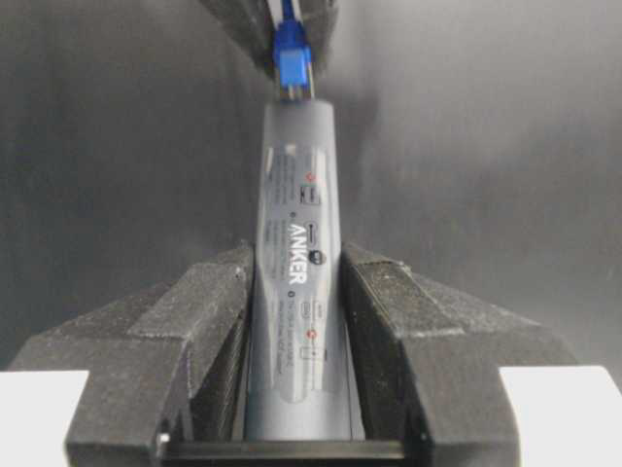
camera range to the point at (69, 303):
0.251 m
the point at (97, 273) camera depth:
0.251 m
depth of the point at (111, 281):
0.251 m
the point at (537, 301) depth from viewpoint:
0.253 m
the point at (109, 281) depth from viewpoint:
0.251 m
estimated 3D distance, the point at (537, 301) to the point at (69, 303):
0.191 m
